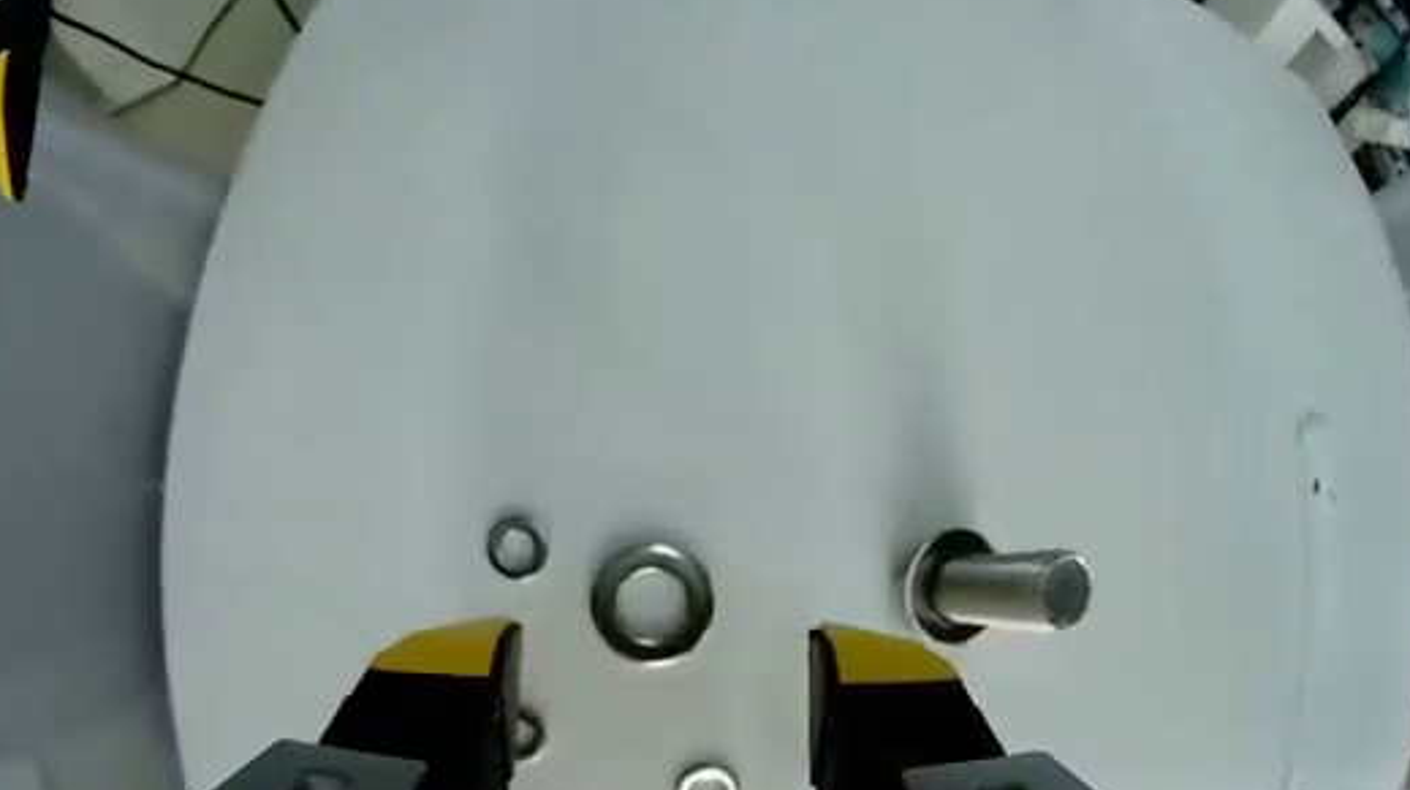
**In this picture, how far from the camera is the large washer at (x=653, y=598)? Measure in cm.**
Approximately 15.8 centimetres.

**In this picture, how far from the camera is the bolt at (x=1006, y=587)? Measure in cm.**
Approximately 10.5 centimetres.

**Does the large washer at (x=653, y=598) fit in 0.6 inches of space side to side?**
No.

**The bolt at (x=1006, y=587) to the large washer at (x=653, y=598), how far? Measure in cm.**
Approximately 9.6 centimetres.

